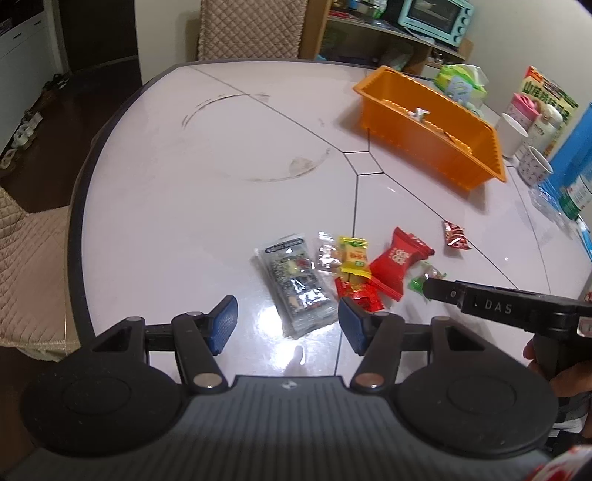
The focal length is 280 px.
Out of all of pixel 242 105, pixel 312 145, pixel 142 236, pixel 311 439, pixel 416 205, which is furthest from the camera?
pixel 242 105

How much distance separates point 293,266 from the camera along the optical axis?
239 millimetres

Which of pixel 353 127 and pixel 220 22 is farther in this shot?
pixel 220 22

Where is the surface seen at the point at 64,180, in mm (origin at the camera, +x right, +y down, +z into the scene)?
(-1278, -303, 1154)

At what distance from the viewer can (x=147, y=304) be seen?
22.1 cm

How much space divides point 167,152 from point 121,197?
89 mm

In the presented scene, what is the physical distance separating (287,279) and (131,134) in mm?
318

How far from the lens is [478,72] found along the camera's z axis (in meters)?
0.545

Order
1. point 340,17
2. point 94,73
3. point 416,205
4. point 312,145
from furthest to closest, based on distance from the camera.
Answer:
point 94,73 > point 340,17 > point 312,145 > point 416,205

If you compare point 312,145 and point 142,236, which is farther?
point 312,145

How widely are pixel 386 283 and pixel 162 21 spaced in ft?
4.694

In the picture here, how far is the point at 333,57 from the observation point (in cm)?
122.6

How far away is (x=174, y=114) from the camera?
378mm

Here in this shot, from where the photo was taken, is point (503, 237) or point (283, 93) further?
point (283, 93)

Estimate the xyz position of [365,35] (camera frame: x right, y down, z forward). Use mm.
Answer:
(427, -1131, 1230)

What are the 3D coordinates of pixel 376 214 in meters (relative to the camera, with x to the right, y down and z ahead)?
(0.105, -0.024, 0.323)

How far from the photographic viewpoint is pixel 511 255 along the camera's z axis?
331mm

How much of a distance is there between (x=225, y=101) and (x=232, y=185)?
0.197 m

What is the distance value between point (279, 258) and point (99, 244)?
192 millimetres

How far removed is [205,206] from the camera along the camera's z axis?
0.290 metres

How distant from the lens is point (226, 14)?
826 millimetres

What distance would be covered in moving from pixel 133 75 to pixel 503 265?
2720mm

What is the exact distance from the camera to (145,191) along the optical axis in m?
0.289
